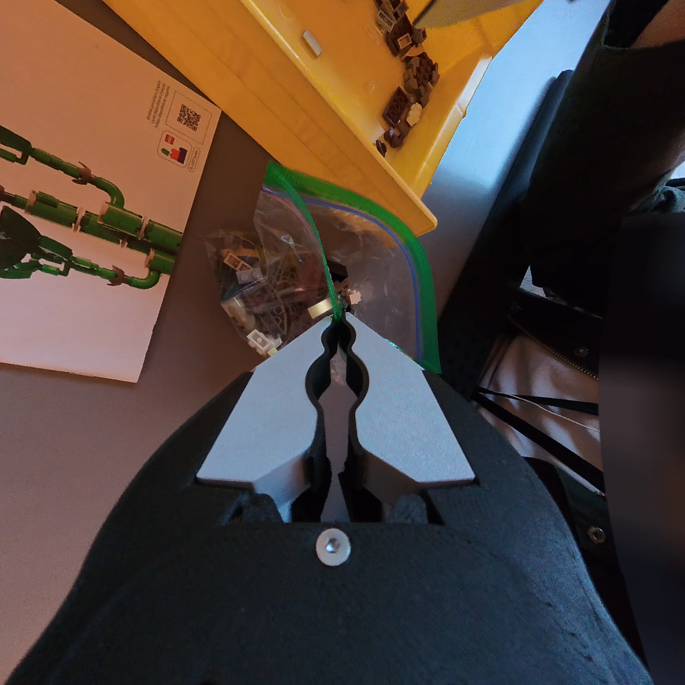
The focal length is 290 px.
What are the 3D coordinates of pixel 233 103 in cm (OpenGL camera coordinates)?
(-7.0, 15.4, -18.8)

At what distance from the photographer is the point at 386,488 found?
0.07m

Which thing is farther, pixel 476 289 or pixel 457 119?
pixel 476 289

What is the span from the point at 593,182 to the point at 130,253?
0.40 m

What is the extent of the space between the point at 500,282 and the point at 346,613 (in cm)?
40.5

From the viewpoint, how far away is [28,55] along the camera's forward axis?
0.15 metres

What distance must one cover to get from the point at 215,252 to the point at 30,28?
0.14 metres

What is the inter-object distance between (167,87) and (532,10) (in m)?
0.28

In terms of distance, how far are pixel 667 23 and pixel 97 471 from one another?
48.3cm

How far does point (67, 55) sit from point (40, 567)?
30.9 cm

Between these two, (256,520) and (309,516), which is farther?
(309,516)

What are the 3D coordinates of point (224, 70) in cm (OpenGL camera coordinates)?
(-6.6, 15.3, -16.5)

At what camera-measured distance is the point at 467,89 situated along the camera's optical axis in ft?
0.83

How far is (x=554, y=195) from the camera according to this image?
12.34 inches

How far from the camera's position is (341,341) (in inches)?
5.11

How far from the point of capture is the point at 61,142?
16.6 cm

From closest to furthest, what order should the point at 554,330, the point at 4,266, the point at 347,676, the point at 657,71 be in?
the point at 347,676 → the point at 4,266 → the point at 657,71 → the point at 554,330

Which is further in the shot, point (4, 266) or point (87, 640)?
point (4, 266)

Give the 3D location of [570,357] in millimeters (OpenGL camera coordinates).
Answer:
(270, -18, -346)

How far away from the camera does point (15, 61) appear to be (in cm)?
15.3

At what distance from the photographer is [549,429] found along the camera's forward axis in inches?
12.66

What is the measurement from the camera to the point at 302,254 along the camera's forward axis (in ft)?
0.50

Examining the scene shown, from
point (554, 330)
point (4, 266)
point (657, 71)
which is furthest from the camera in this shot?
point (554, 330)
